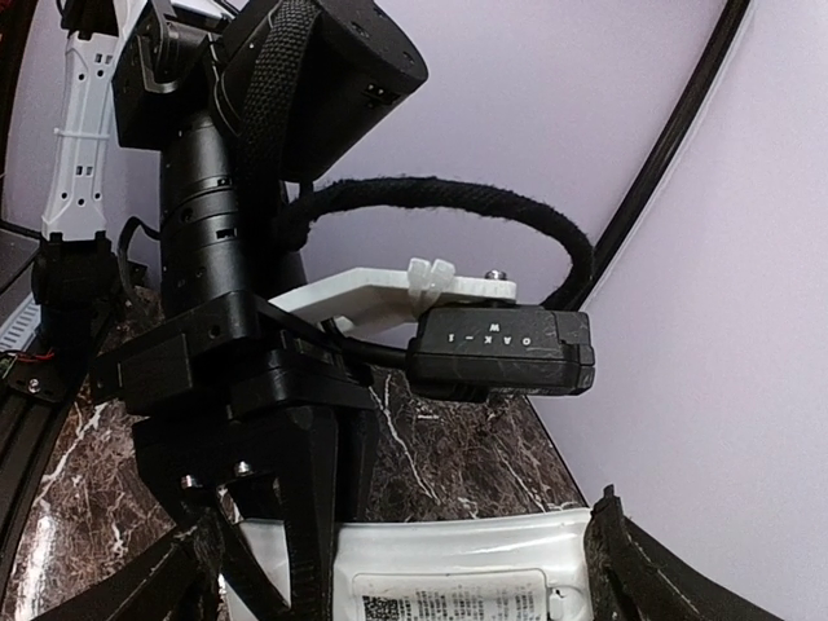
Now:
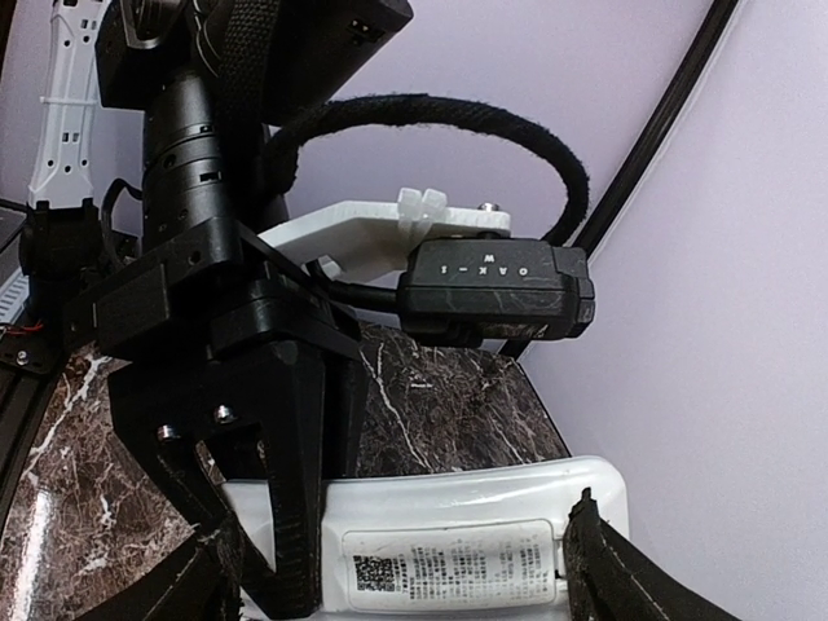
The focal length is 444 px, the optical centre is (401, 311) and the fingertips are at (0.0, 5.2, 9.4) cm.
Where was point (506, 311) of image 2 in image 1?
[509, 379]
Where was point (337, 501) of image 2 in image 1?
[348, 544]
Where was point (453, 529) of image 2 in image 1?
[454, 576]
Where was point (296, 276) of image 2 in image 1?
[311, 336]
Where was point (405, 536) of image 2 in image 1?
[410, 580]
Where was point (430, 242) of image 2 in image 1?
[438, 309]
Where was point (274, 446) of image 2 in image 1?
[291, 500]
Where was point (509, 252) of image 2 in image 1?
[513, 322]
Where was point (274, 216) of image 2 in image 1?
[289, 265]
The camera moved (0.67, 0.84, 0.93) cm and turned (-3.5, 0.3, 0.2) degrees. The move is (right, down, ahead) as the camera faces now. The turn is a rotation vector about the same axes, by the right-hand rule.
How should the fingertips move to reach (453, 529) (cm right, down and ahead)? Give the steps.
Same point in image 1: (454, 576)
Lens distortion: too large to triangulate
Depth by eye ~ 10.2 cm
Right of the camera ~ 1.3 cm
Down from the camera ~ 5.5 cm
Offset = (right, down, depth) - fingertips = (1.3, 5.5, 10.2) - (0.0, 5.2, 9.4) = (1.3, 0.3, 0.8) cm
Would the fingertips close on that exact spot? maybe
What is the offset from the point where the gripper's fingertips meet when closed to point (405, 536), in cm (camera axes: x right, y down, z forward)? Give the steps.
Same point in image 1: (410, 580)
Lens distortion: too large to triangulate
Depth by eye ~ 10.4 cm
Right of the camera ~ 0.1 cm
Down from the camera ~ 5.8 cm
Offset = (right, down, depth) - fingertips = (0.1, 5.8, 10.4) - (0.0, 5.2, 9.4) = (0.1, 0.6, 1.0) cm
Would the fingertips close on that exact spot? maybe
